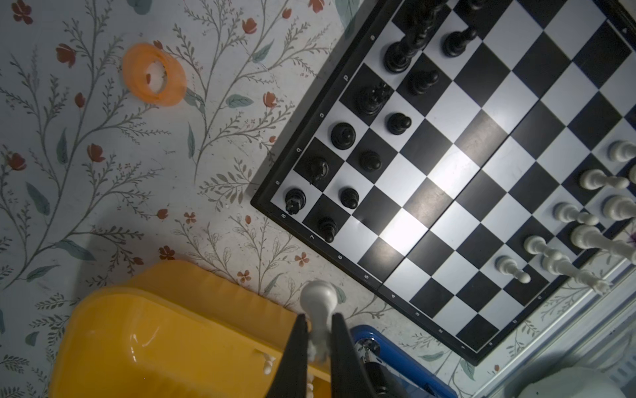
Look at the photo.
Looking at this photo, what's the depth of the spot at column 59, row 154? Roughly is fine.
20cm
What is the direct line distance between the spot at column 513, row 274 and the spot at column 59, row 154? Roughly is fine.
42cm
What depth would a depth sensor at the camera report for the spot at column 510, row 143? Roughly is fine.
18cm
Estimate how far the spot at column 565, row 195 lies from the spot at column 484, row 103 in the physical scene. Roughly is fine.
11cm
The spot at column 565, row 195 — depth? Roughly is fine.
19cm
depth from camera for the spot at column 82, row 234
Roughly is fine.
22cm
